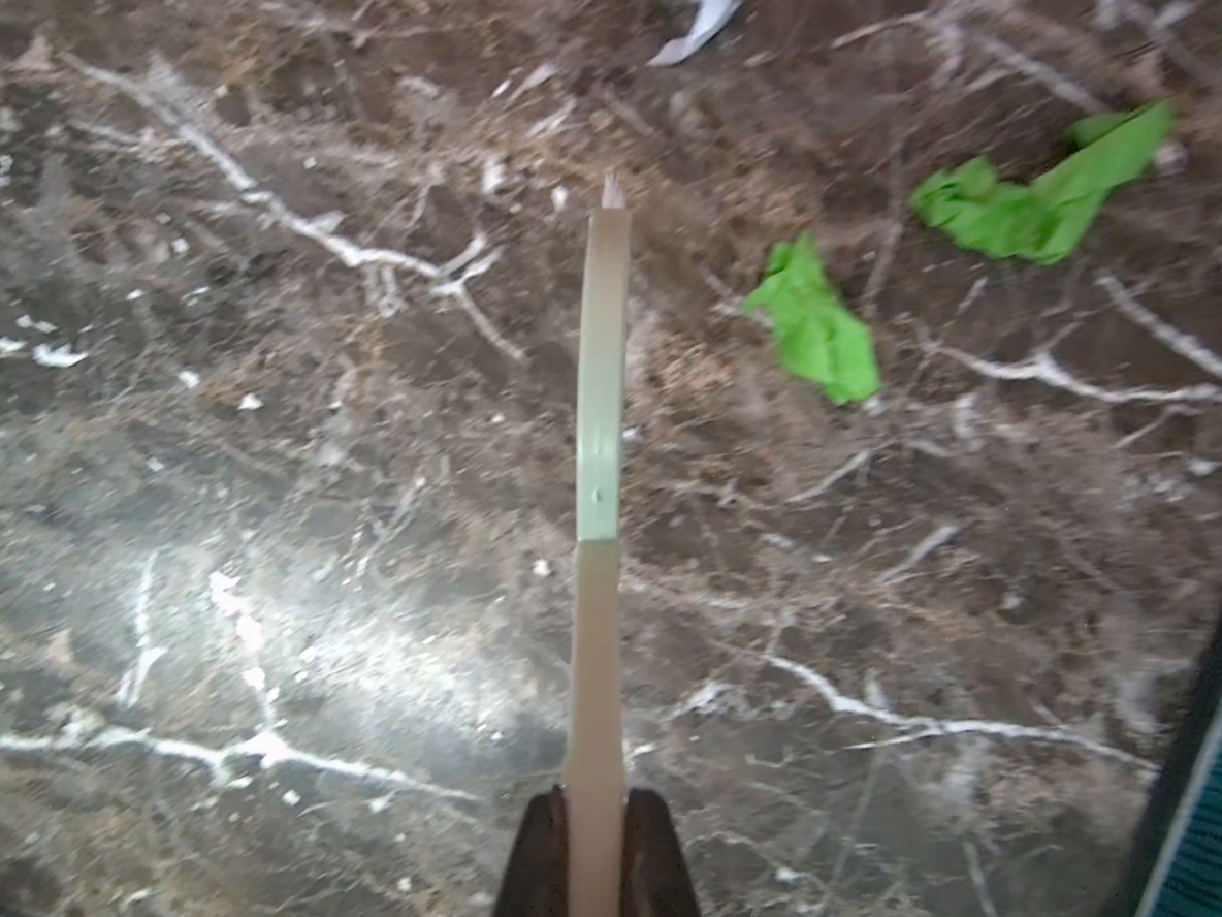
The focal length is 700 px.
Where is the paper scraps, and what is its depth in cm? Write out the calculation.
Location: (819, 330)
Edge pixels: (768, 258), (857, 402)
Apparent size = sqrt((857 - 768)**2 + (402 - 258)**2) = 169 px
Actual size ~ 7.1 cm
Depth = focal length * actual size / apparent size = 700 * 7.1 / 169 = 29.4 cm
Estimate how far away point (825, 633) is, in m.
0.330
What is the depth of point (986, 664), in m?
0.333
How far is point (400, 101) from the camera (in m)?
0.304
